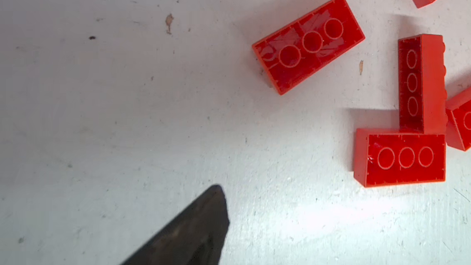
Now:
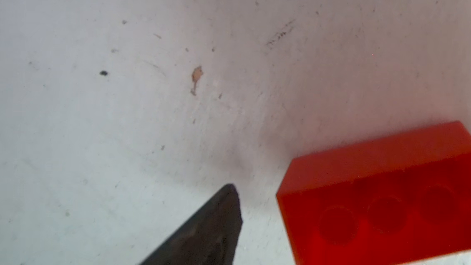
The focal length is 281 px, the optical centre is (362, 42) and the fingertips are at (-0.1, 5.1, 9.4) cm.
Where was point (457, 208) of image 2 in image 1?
[343, 28]
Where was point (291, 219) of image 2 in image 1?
[264, 59]
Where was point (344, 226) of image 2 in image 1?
[293, 56]
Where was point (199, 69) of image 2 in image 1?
[170, 16]
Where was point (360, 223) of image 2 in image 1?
[301, 50]
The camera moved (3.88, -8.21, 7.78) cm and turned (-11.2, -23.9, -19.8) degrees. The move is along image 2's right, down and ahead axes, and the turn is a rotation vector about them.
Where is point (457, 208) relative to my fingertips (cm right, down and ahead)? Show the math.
Match in image 1: (343, 28)
Lens distortion: small
With the camera's turn undone = (343, 28) rotated by (11.2, 23.9, 19.8) degrees = (481, -15)
Shift in y = -15 - 208 = -223 px
Pixels from centre = -15 - 42 = -57 px
Depth = (focal length * move down - pixels from centre * move ahead) / shift = (281 * (-8.21) - (-57) * 7.78) / (-223) = (-2307.01 - (-443.46)) / (-223) = -1863.55 / (-223) = 8.4 cm
Right of the camera ≈ 2.8 cm
Down from the camera ≈ 4.6 cm
Offset = (right, down, depth) - fingertips = (2.8, 4.6, 8.4) - (-0.1, 5.1, 9.4) = (2.9, -0.5, -1.0) cm
If I closed now, would that point be between the fingertips? maybe
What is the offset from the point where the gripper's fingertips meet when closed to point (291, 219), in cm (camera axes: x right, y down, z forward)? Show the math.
Match in image 1: (264, 59)
Lens distortion: small
With the camera's turn undone = (264, 59) rotated by (11.2, 23.9, 19.8) degrees = (392, -9)
Shift in y = -9 - 219 = -228 px
Pixels from centre = -9 - 42 = -51 px
Depth = (focal length * move down - pixels from centre * move ahead) / shift = (281 * (-8.21) - (-51) * 7.78) / (-228) = (-2307.01 - (-396.78)) / (-228) = -1910.23 / (-228) = 8.4 cm
Right of the camera ≈ -2.1 cm
Down from the camera ≈ 4.9 cm
Offset = (right, down, depth) - fingertips = (-2.1, 4.9, 8.4) - (-0.1, 5.1, 9.4) = (-2.0, -0.2, -1.0) cm
If I closed now, would that point be between the fingertips? maybe
